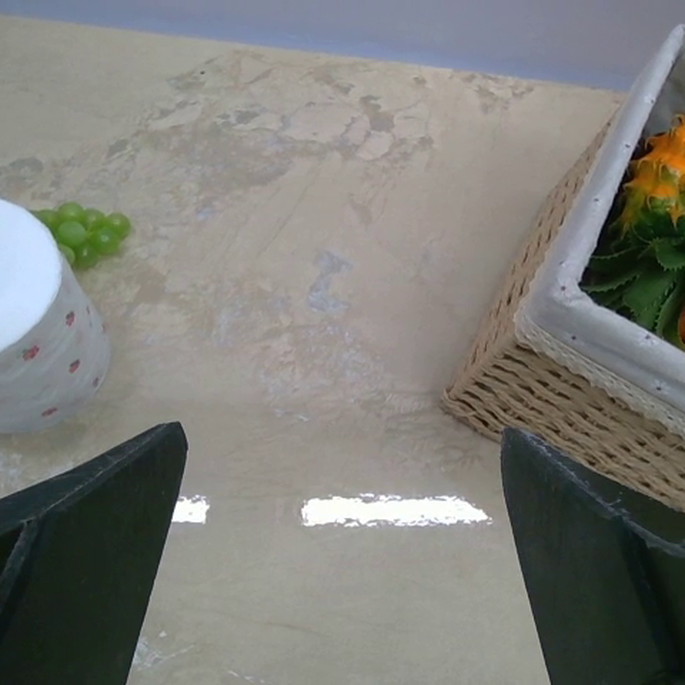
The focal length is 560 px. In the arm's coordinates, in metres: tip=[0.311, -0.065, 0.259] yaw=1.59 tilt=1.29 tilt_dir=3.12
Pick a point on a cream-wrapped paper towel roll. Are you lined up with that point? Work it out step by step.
Cream-wrapped paper towel roll: pixel (6, 334)
Spot straight below the gripper: (298, 541)
Error right in the image ≈ -0.155 m
Error up in the image ≈ 0.083 m
Image right, in the arm's axes = (cos(yaw), sin(yaw)) = (cos(1.59), sin(1.59)) = (-0.019, 1.000)
Image up, in the arm's axes = (-sin(yaw), cos(yaw)) = (-1.000, -0.019)
Move = error right · image right + error up · image up = -0.155 · (-0.019, 1.000) + 0.083 · (-1.000, -0.019) = (-0.080, -0.157) m
New position = tip + move = (0.311, -0.065) + (-0.080, -0.157) = (0.231, -0.222) m
Length of the move = √((-0.080)² + (-0.157)²) = 0.176 m
Lined up (within 0.02 m)? 0.176 ≥ 0.02, so no
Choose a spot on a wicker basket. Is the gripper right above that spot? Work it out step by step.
Wicker basket: pixel (507, 386)
Spot straight below the gripper: (298, 541)
Error right in the image ≈ 0.124 m
Error up in the image ≈ 0.088 m
Image right, in the arm's axes = (cos(yaw), sin(yaw)) = (cos(1.59), sin(1.59)) = (-0.019, 1.000)
Image up, in the arm's axes = (-sin(yaw), cos(yaw)) = (-1.000, -0.019)
Move = error right · image right + error up · image up = 0.124 · (-0.019, 1.000) + 0.088 · (-1.000, -0.019) = (-0.090, 0.122) m
New position = tip + move = (0.311, -0.065) + (-0.090, 0.122) = (0.221, 0.057) m
Length of the move = √((-0.090)² + 0.122²) = 0.152 m
Lined up (within 0.02 m)? 0.152 ≥ 0.02, so no
